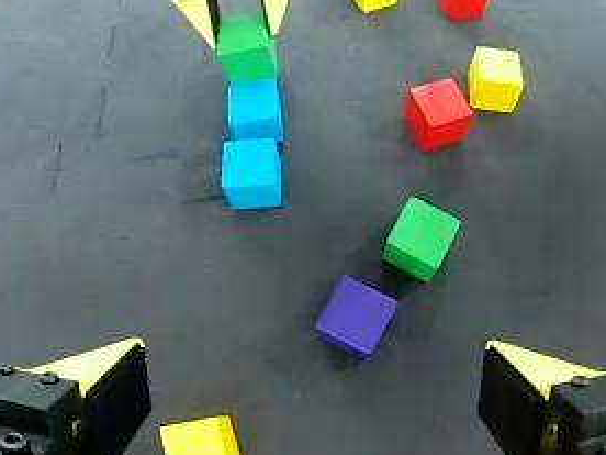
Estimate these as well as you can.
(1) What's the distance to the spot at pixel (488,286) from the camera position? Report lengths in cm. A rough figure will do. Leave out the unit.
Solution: 25
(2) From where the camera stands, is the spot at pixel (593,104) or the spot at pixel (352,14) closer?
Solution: spot at pixel (593,104)
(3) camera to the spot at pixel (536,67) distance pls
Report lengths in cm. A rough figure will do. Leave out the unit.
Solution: 30
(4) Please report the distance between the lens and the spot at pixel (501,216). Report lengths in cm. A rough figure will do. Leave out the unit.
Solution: 26
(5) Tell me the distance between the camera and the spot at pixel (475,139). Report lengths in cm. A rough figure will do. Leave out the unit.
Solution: 28
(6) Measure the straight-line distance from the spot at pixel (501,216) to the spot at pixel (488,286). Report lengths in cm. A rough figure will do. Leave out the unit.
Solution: 5
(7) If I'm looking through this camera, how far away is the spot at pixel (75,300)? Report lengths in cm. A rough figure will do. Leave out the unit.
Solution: 26
